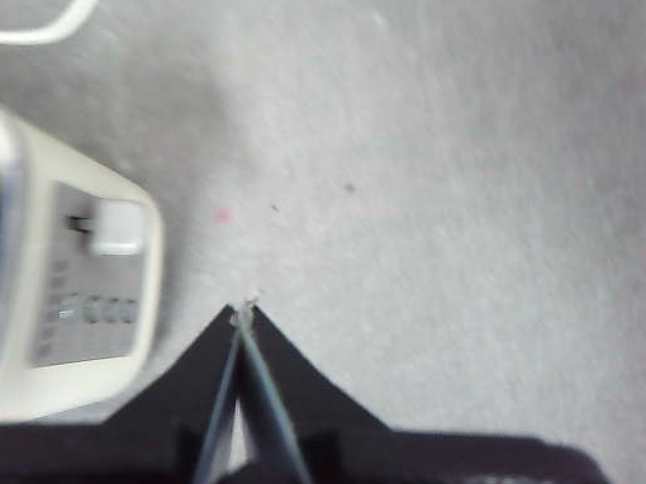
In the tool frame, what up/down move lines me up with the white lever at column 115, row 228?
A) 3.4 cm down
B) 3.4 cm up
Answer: A
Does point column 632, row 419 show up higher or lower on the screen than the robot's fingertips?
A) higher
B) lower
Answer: B
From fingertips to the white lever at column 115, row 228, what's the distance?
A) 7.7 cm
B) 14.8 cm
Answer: B
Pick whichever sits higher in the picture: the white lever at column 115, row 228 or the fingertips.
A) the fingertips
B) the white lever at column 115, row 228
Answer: B
